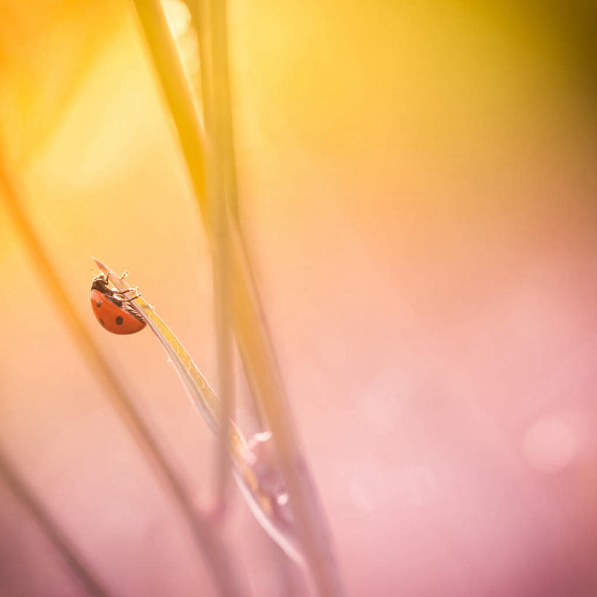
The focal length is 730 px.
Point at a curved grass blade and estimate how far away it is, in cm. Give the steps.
Position in the image: (211, 418)
Edges: (93, 258), (301, 562)
Size in pixels = sqrt((301 - 93)^2 + (562 - 258)^2) = 368 px
Physical size: about 3.8 cm
Depth = focal length * physical size / size in pixels = 730 * 3.8 / 368 = 7.5 cm
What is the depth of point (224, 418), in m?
0.069
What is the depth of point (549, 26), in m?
0.102
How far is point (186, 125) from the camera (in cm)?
6.9
